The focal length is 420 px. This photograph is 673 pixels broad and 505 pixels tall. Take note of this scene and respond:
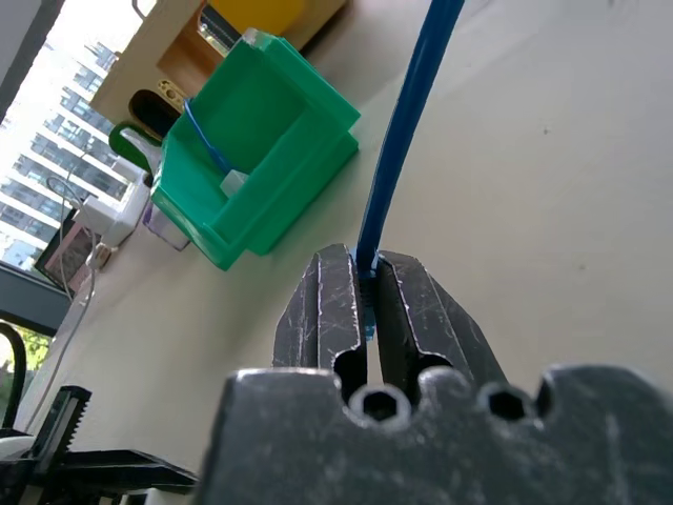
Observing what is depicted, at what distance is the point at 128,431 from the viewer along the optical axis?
0.291m

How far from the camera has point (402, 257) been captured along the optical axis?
0.091m

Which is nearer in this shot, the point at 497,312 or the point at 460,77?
the point at 497,312

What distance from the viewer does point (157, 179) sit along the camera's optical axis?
0.896ft

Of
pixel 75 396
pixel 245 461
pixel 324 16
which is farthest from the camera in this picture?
pixel 324 16

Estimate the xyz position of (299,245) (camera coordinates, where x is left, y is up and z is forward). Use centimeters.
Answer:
(1.8, 0.5, 25.7)

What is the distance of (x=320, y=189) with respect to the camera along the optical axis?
26.8 cm

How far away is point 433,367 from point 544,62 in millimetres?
164

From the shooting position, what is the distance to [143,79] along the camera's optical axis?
477mm

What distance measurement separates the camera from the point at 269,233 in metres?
0.265

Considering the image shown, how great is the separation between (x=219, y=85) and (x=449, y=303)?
0.333 meters

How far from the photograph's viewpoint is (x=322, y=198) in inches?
10.49

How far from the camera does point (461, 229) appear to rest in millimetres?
160

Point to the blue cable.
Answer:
[404,125]

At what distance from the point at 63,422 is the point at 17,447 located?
0.080 feet

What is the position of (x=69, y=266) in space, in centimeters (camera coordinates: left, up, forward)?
(48.3, -2.3, 77.3)

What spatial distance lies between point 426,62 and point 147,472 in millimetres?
187

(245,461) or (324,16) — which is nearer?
(245,461)
